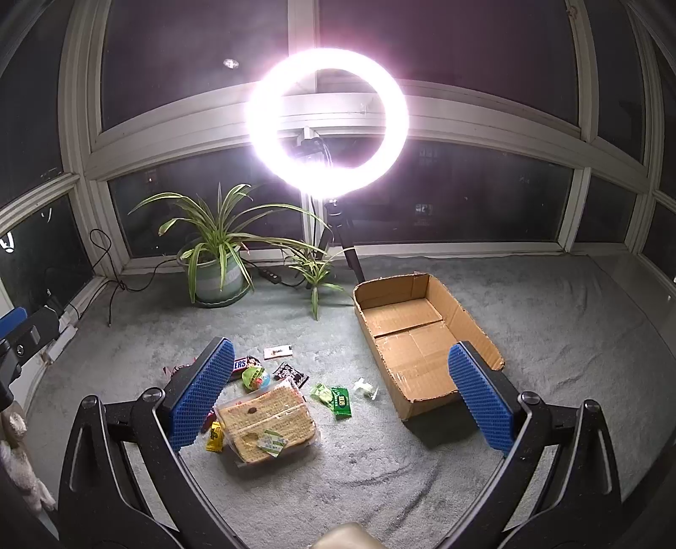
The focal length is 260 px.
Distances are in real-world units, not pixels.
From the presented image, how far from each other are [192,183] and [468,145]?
73.1 cm

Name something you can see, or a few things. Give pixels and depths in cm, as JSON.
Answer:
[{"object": "carpeted floor", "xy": [549, 337], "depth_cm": 40.0}, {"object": "empty cardboard box", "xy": [412, 330], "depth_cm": 45.9}]

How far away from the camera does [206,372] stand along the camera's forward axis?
84mm

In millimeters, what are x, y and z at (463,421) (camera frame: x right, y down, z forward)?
(177, 219, 295)

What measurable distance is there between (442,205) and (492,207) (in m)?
0.17

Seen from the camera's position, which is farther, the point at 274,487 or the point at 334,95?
the point at 334,95

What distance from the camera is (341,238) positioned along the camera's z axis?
52.3cm

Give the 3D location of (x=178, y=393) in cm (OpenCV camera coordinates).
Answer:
(-5.4, 4.2, 6.8)

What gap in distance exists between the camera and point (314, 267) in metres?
0.51

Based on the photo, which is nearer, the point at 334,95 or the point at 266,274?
the point at 334,95

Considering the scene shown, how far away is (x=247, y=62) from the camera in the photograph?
0.42 m

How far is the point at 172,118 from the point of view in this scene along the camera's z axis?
441 millimetres

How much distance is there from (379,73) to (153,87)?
572mm

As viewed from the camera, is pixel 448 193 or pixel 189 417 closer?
pixel 189 417

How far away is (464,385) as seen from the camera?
91 mm

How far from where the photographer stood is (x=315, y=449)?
279 mm

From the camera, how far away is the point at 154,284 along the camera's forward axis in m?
0.61

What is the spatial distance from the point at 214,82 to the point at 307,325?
0.59 meters
